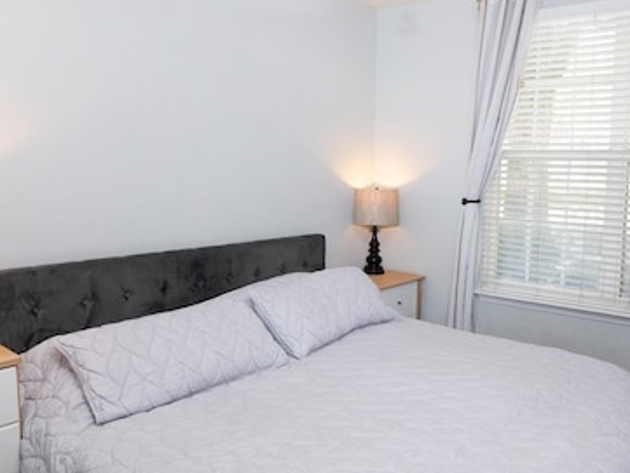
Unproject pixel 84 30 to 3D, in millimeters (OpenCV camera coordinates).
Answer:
(-976, -891, 2661)

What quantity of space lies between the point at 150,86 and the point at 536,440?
2.30 metres

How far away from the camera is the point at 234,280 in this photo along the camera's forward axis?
3.17 m

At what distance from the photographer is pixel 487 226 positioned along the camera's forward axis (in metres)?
3.59

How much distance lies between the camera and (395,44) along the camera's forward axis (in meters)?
3.93

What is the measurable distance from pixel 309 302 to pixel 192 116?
114 centimetres

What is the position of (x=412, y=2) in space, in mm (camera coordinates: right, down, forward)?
(654, -1549, 3779)

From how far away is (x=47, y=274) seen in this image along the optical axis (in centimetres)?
251

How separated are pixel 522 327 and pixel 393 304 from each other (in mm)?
819

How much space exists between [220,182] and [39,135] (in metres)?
0.91

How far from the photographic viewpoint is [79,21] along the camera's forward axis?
2.65 m

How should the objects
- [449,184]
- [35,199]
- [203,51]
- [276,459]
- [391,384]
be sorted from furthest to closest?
[449,184], [203,51], [35,199], [391,384], [276,459]

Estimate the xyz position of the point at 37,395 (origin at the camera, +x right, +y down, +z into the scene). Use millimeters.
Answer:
(-955, 555, 2201)

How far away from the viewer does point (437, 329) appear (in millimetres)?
2907

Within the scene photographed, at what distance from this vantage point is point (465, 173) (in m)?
3.65

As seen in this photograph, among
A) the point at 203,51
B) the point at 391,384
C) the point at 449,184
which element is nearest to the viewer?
the point at 391,384

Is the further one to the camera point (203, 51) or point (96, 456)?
point (203, 51)

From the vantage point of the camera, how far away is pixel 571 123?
3.17m

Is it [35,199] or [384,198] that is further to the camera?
[384,198]

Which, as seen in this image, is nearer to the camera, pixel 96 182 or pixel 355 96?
pixel 96 182

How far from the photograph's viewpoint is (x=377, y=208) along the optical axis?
378 centimetres

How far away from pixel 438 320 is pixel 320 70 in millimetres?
1829

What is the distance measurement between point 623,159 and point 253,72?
2.11 meters
